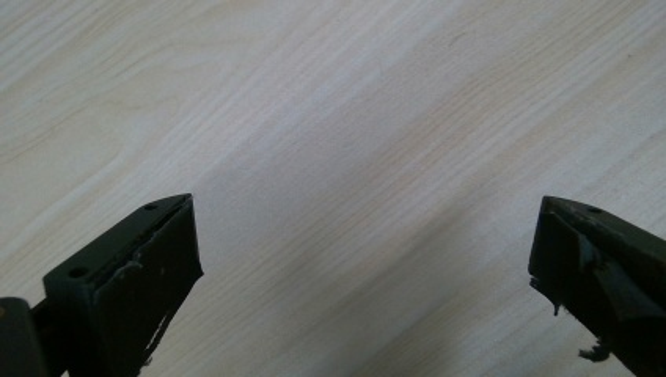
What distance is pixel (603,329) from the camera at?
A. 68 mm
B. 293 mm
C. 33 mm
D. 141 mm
A
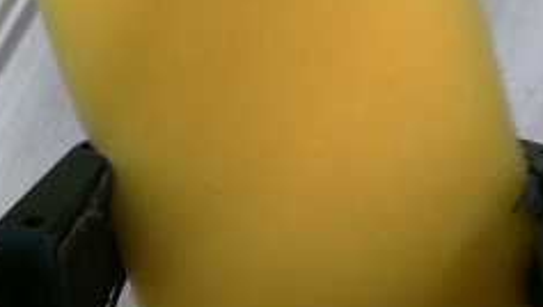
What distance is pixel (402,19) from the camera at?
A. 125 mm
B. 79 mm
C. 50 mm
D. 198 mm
B
